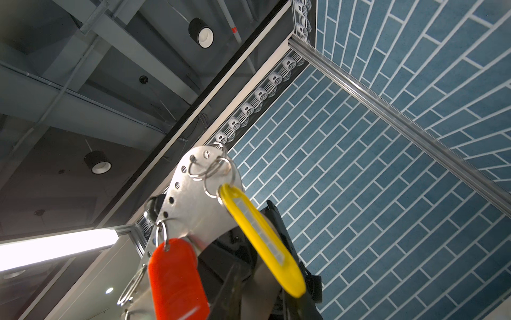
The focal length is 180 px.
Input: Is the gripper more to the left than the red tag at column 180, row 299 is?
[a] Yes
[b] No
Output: b
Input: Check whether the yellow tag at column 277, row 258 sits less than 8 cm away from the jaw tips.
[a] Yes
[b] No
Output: a
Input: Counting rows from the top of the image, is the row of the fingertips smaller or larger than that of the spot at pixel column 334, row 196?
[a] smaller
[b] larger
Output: b
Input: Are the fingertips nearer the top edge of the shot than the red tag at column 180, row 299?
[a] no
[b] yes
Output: b
